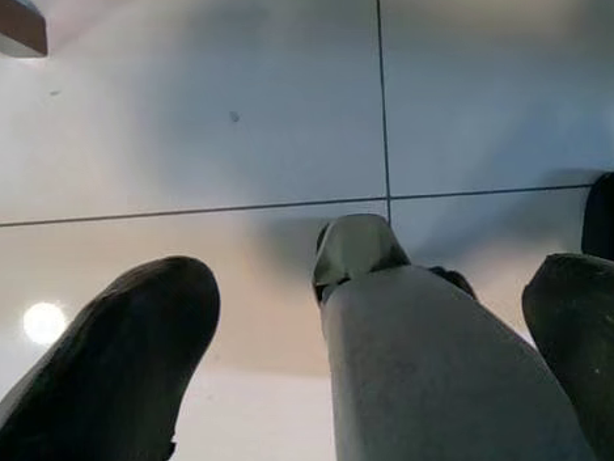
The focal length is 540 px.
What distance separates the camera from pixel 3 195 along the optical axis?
610 millimetres

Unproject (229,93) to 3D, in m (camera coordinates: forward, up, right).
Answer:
(0.595, 0.149, -0.083)

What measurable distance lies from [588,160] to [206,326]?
0.60 meters

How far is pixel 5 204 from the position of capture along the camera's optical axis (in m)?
0.61

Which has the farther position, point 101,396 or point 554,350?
point 554,350

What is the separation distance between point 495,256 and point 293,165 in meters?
0.25

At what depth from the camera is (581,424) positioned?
8.5 centimetres

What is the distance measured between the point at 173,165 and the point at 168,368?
1.778 ft

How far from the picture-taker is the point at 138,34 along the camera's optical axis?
59.5 cm

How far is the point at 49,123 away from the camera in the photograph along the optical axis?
1.983 feet

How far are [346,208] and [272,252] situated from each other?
3.76 inches

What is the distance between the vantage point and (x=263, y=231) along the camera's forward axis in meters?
0.60

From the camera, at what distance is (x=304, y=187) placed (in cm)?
59.6

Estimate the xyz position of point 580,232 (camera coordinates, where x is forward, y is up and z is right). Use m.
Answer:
(0.590, -0.002, 0.314)

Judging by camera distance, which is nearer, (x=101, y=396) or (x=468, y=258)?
(x=101, y=396)

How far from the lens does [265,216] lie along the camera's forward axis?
1.964ft

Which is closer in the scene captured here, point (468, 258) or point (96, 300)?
point (96, 300)

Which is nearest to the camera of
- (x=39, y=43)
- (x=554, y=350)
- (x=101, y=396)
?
(x=101, y=396)

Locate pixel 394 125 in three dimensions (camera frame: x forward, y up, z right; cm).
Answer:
(58.9, 11.6, 9.8)

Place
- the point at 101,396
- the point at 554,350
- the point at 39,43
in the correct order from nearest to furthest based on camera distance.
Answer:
the point at 101,396, the point at 554,350, the point at 39,43

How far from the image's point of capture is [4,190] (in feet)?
2.00

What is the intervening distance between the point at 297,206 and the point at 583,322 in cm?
52.0

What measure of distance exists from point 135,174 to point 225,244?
0.414 feet
